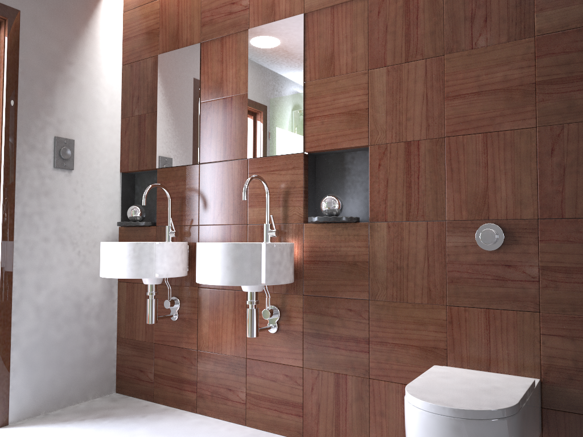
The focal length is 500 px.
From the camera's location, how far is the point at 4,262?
2.39m

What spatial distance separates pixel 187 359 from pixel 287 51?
5.28 ft

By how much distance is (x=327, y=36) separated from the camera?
87.5 inches

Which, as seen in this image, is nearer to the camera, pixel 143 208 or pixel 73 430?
pixel 73 430

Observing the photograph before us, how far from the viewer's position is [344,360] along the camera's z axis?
2.11 m

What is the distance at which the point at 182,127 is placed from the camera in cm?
268

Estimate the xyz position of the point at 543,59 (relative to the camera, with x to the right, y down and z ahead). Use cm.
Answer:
(87, -55, 173)

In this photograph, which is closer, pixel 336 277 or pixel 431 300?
pixel 431 300

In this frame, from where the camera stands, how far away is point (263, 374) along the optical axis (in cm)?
234

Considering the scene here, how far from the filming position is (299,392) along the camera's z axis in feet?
7.30

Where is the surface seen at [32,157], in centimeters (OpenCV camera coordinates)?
(-129, -30, 251)

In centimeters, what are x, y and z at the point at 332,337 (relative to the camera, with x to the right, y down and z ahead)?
(17, 51, 215)

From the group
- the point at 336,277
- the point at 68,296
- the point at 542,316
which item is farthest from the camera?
the point at 68,296

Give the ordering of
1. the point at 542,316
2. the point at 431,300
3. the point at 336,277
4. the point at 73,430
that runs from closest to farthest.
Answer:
1. the point at 542,316
2. the point at 431,300
3. the point at 336,277
4. the point at 73,430

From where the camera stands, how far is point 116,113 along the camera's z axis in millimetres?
2942

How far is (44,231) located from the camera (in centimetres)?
255

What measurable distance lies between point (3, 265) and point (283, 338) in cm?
137

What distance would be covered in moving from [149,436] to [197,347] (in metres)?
0.47

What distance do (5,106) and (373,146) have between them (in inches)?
68.8

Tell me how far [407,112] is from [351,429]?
1.31m

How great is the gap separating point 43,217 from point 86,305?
1.76 feet

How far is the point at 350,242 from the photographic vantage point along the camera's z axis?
6.95 feet
